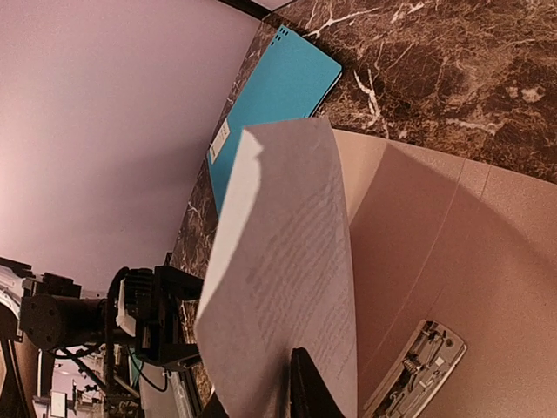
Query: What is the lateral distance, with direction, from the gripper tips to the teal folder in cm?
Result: right 2.9 cm
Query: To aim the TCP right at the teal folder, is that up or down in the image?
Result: up
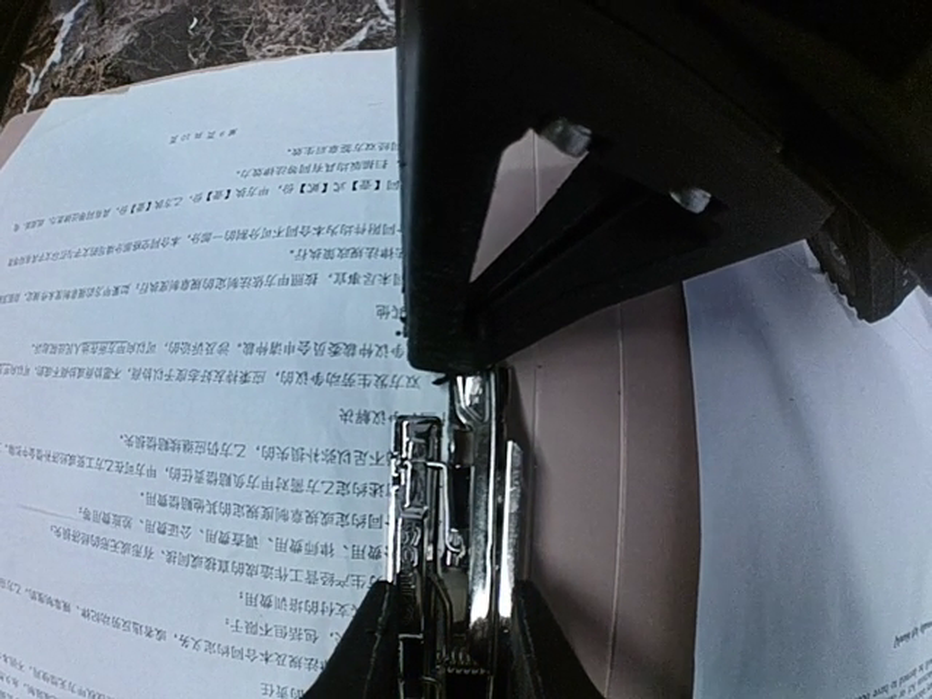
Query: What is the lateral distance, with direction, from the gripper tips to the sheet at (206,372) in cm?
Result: left 6.2 cm
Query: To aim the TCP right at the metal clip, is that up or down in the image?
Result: up
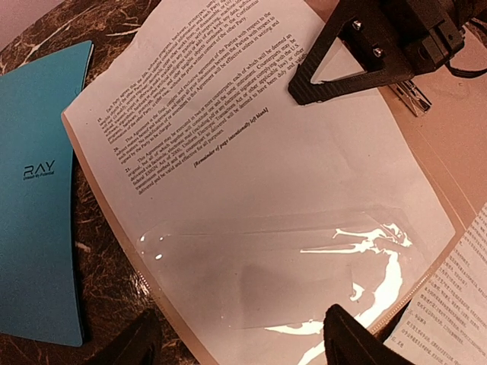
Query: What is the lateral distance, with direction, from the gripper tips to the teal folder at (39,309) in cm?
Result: left 17.0 cm
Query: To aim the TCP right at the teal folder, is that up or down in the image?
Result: down
